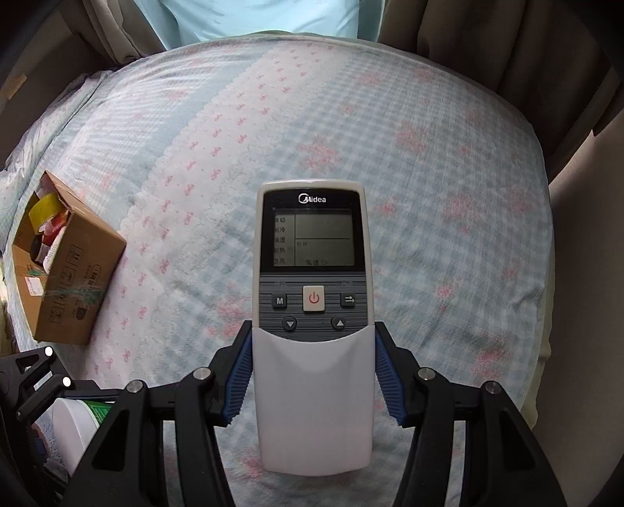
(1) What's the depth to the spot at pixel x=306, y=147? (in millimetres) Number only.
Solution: 258
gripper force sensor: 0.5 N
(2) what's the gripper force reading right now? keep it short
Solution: 0.5 N
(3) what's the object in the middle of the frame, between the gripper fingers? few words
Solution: a Midea remote control
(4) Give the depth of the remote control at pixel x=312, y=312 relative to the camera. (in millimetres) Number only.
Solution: 102
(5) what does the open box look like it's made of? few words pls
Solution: brown cardboard
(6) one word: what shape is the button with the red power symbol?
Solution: square
